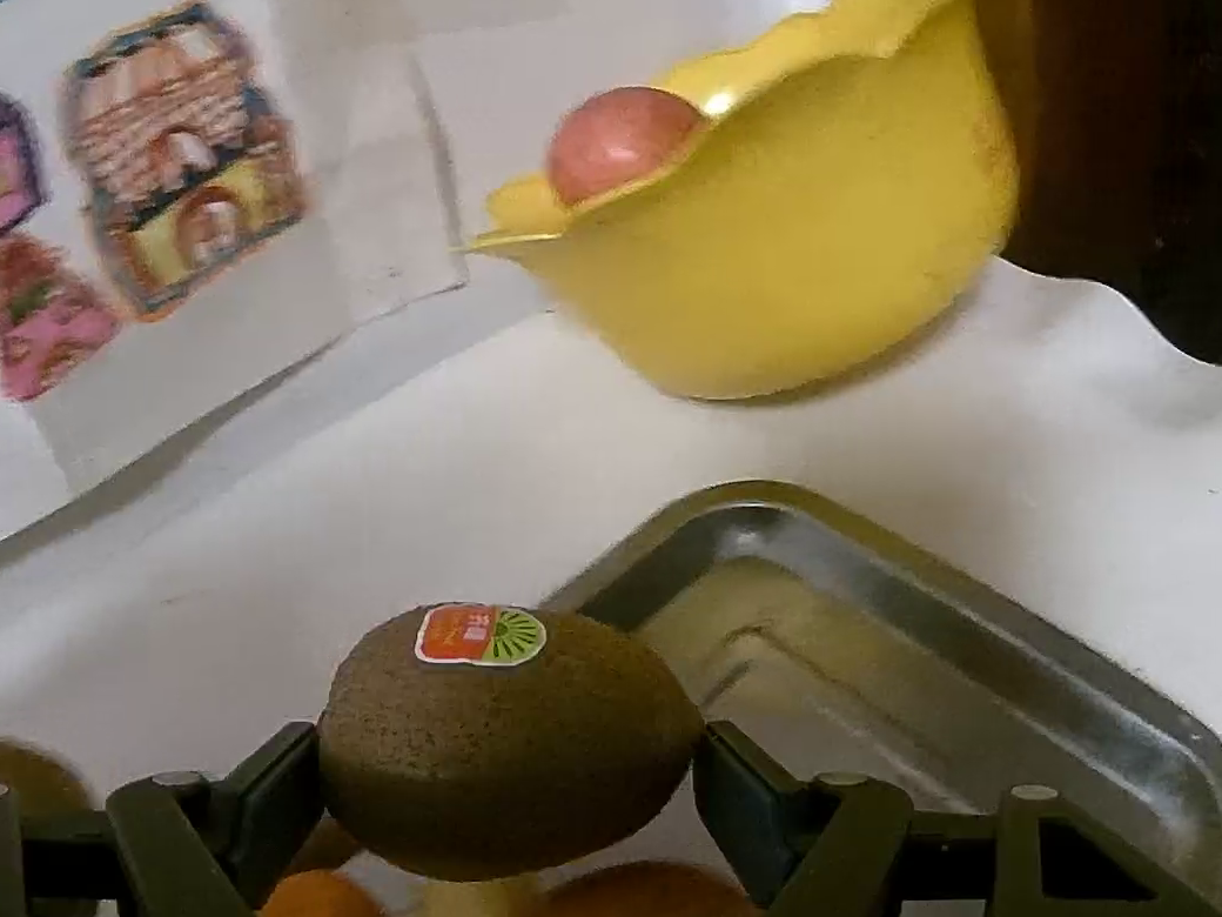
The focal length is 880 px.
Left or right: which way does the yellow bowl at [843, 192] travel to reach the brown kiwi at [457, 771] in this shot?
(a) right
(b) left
b
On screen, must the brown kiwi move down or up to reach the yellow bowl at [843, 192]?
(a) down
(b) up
b
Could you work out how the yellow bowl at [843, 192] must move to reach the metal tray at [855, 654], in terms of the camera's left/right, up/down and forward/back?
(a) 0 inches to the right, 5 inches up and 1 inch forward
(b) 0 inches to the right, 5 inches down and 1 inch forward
b
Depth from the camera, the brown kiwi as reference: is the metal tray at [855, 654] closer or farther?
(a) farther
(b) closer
a
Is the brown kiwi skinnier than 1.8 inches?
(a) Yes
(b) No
a
